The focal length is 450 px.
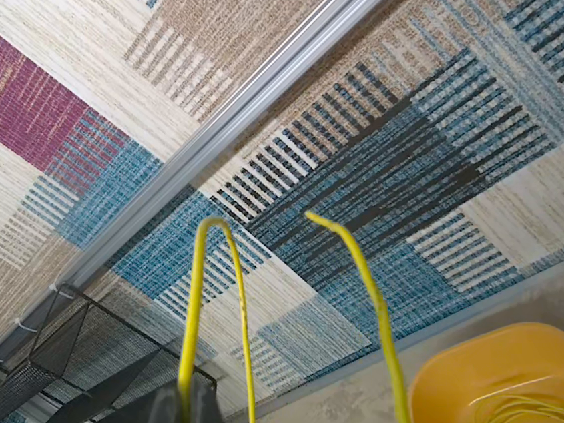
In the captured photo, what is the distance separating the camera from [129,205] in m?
0.542

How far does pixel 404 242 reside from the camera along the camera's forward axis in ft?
2.022

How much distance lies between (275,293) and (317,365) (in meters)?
0.146

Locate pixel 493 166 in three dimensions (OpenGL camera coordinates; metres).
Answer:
(0.220, 0.050, -0.549)

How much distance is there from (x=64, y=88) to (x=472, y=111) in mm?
450

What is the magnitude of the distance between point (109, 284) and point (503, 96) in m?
0.576

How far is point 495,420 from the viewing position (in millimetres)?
526

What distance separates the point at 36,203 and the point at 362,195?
1.462ft

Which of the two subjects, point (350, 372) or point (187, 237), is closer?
point (187, 237)

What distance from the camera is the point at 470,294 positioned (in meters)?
0.653

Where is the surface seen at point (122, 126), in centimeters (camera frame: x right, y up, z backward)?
(-19.7, 9.8, -52.3)

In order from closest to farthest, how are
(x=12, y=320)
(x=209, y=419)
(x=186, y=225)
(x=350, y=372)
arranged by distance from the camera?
(x=209, y=419), (x=186, y=225), (x=350, y=372), (x=12, y=320)

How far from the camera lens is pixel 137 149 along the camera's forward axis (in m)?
0.544

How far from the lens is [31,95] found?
0.492 meters

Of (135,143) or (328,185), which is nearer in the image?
(135,143)

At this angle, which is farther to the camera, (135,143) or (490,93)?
(135,143)

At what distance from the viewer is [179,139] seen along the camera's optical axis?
0.535m

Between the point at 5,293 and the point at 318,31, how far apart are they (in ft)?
2.174

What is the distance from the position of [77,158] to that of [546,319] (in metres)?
0.559

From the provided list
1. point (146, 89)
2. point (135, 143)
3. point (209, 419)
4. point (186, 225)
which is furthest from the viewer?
point (186, 225)

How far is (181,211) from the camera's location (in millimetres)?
607

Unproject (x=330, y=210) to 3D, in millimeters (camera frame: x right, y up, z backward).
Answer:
(54, 4, -595)

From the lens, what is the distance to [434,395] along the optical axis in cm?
53.8
